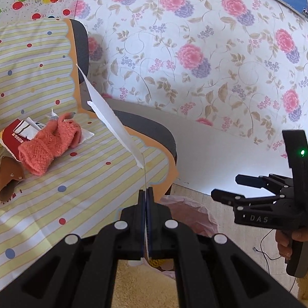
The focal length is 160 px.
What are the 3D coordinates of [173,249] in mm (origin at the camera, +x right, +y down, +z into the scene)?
(10, 45, 64)

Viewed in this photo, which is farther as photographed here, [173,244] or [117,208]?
[117,208]

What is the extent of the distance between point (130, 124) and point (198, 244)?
1.244 ft

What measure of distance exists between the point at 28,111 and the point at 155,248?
0.46 meters

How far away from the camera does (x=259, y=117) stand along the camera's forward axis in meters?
0.56

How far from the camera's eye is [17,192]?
17.0cm

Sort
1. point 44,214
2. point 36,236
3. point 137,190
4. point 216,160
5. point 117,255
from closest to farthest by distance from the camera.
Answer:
point 117,255
point 36,236
point 44,214
point 137,190
point 216,160

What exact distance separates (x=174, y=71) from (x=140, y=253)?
2.174 ft

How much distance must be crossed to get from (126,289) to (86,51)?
64.8 centimetres

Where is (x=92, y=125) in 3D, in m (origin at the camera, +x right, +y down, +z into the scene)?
(-0.166, -0.080, 0.397)

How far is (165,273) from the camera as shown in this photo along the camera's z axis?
0.29 meters

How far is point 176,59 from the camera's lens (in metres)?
0.56

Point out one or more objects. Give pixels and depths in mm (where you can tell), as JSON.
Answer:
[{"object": "brown leather case", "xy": [9, 178]}, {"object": "floral sheet", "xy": [196, 62], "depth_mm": 538}, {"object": "red-and-white packet", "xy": [15, 135], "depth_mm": 234}, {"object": "thin white strip", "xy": [109, 117]}, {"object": "pink knitted cloth", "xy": [51, 145], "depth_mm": 247}]

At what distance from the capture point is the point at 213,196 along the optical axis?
204mm

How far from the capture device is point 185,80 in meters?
0.59

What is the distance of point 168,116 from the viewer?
707 mm

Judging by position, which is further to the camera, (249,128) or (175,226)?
(249,128)

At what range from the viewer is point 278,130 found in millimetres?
560
